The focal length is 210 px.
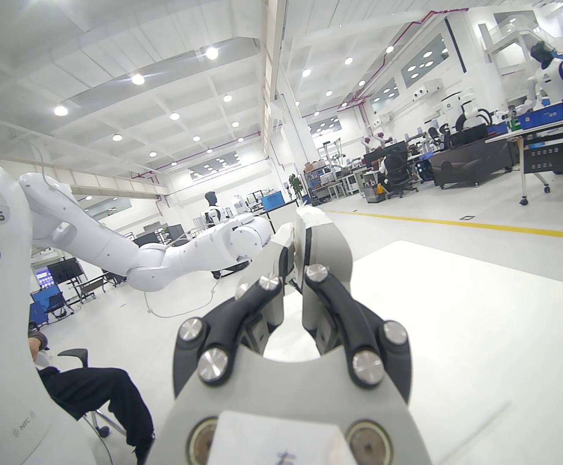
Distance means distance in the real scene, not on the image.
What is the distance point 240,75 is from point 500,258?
466.4cm

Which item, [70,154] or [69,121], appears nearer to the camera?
[69,121]

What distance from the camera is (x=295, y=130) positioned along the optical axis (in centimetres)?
492.5

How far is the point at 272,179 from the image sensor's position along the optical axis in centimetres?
653.5

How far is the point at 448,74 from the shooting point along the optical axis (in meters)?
4.490

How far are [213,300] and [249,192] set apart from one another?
4.149m

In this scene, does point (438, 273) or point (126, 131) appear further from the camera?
point (126, 131)

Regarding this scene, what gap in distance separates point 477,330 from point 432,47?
665.8 cm

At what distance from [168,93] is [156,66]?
574 millimetres

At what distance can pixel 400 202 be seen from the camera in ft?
12.767

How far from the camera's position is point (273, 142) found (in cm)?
633.5

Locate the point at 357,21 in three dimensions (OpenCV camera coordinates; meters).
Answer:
(1.162, -3.243, 3.326)

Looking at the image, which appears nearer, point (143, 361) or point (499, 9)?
point (143, 361)

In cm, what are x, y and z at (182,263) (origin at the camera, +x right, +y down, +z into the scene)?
(-27.8, 12.1, 54.8)

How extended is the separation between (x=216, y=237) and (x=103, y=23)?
11.066 ft

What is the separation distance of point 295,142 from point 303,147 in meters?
0.214

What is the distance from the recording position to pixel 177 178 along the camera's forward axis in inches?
244.12

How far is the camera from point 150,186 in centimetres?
620.1

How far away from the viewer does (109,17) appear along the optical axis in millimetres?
2048

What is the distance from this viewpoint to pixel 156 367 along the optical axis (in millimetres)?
1726

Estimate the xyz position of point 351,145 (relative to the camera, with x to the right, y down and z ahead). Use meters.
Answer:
(2.007, -2.261, 6.547)

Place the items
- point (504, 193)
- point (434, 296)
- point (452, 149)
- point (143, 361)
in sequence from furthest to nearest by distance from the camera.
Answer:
point (452, 149), point (504, 193), point (143, 361), point (434, 296)

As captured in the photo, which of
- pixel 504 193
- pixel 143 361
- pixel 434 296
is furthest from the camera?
pixel 504 193
